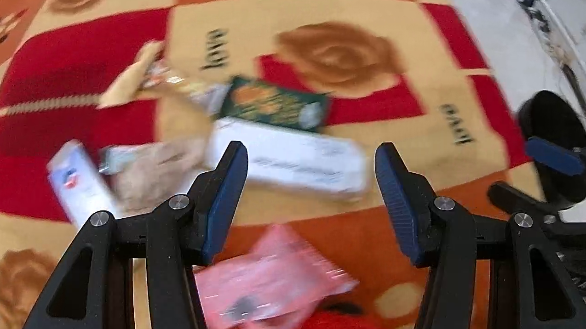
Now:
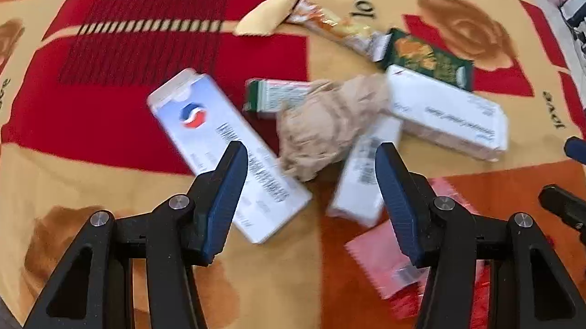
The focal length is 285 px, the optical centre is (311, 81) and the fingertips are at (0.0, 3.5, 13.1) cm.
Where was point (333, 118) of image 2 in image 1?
[143, 180]
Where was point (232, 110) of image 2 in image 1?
[94, 173]
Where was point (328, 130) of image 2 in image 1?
[138, 190]
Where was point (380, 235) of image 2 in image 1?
[211, 275]
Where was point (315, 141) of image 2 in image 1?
[134, 199]
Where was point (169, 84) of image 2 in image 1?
[59, 153]
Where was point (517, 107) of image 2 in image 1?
[397, 131]
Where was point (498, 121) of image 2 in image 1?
[347, 160]
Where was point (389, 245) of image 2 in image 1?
[215, 286]
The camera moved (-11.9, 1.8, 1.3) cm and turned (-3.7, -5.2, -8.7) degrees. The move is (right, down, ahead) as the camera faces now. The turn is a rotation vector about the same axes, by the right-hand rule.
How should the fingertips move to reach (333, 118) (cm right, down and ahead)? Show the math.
Same point in image 1: (143, 180)
Lens distortion: too large to triangulate
Estimated depth ≈ 16.2 cm
Right of the camera = (x − centre x) × depth ÷ focal length = (333 − 311) × 16.2 ÷ 285 = 1.3 cm
Down from the camera = (y − centre y) × depth ÷ focal length = (118 − 81) × 16.2 ÷ 285 = 2.1 cm
Offset = (right, down, depth) − fingertips = (1.3, 2.1, 16.2) − (0.0, 3.5, 13.1) = (1.3, -1.4, 3.1) cm
Would closing now pinch that exact spot? no
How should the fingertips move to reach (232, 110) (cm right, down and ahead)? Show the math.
Same point in image 1: (94, 173)
Lens distortion: too large to triangulate
Estimated depth ≈ 17.9 cm
Right of the camera ≈ -5.1 cm
Down from the camera ≈ 1.9 cm
Offset = (right, down, depth) − fingertips = (-5.1, 1.9, 17.9) − (0.0, 3.5, 13.1) = (-5.1, -1.6, 4.8) cm
Would closing now pinch that exact spot? no
